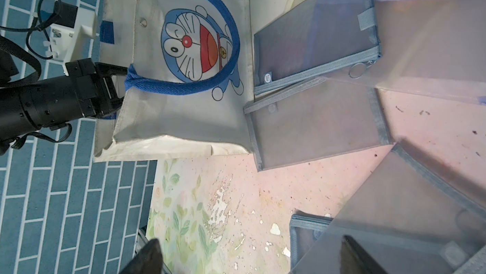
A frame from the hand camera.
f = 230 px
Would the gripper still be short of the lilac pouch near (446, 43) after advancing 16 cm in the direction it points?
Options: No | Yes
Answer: Yes
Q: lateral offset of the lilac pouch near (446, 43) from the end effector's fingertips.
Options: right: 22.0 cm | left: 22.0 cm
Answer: right: 22.0 cm
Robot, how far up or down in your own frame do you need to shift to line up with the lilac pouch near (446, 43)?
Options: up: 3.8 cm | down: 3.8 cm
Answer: up: 3.8 cm
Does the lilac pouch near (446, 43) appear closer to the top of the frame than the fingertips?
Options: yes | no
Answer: yes
